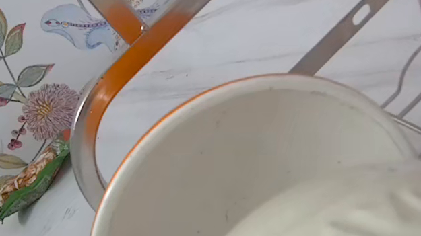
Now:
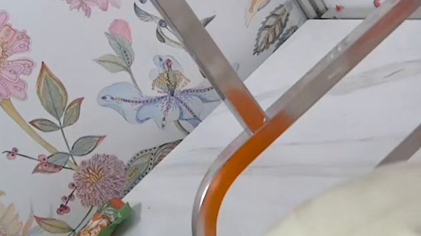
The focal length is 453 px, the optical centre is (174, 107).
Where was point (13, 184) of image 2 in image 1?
out of view
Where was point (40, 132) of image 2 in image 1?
out of view
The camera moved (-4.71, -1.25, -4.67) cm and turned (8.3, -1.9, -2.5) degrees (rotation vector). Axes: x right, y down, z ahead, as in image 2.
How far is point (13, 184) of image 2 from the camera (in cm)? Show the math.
In image 1: out of view, so can't triangulate
Depth ≈ 71.3 cm
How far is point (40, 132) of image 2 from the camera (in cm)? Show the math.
In image 1: out of view, so can't triangulate
Depth ≈ 71.2 cm
